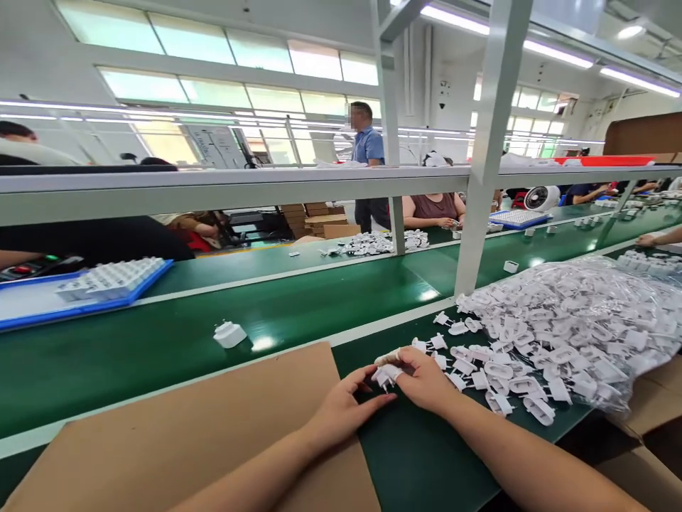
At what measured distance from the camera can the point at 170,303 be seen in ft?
2.675

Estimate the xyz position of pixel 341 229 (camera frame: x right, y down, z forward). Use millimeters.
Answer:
(17, -280, 1861)

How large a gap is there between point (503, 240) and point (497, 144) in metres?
1.076

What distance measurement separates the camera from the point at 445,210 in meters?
1.282

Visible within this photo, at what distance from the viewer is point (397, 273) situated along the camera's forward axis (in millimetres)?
846

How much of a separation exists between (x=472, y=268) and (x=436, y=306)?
6.83 inches

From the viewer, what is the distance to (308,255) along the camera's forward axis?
112.5 centimetres

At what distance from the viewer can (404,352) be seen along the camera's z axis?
1.149ft

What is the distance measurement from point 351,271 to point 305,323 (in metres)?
0.271

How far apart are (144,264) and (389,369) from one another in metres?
1.048

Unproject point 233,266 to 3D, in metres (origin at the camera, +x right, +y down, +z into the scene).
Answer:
(-0.431, 0.061, 1.162)

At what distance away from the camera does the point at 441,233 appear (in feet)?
3.792

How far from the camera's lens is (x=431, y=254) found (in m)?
0.929

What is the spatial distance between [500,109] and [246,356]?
0.847 m

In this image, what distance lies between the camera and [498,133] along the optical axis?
1.040 ft

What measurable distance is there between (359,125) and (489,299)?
2249 millimetres

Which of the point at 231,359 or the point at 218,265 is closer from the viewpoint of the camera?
the point at 231,359

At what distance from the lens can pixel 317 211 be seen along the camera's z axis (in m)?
3.382

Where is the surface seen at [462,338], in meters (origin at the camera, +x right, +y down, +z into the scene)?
(0.267, 0.252, 0.441)
